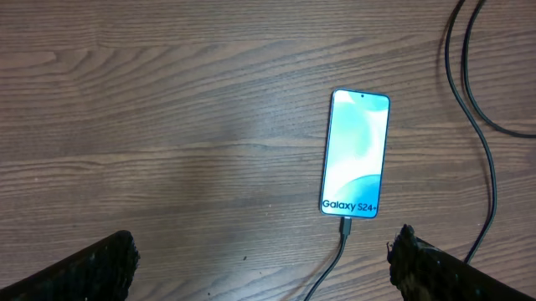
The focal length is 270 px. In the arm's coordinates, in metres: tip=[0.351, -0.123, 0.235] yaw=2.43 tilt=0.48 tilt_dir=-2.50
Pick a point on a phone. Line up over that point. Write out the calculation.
Phone: pixel (360, 108)
Where the gripper would land: (245, 181)
Offset right in the image: about 0.141 m
Offset up in the image: about 0.092 m
Image right, in the arm's axes = (cos(yaw), sin(yaw)) = (cos(2.43), sin(2.43)) = (-0.757, 0.653)
Image up, in the arm's axes = (-sin(yaw), cos(yaw)) = (-0.653, -0.757)
Move = offset right * image right + offset up * image up = 0.141 * (-0.757, 0.653) + 0.092 * (-0.653, -0.757) = (-0.167, 0.022) m
New position = tip + move = (0.351, -0.123) + (-0.167, 0.022) = (0.184, -0.101) m
Length of the move = sqrt((-0.167)^2 + 0.022^2) = 0.168 m
Lined up already (within 0.02 m)? 0.168 >= 0.02, so no
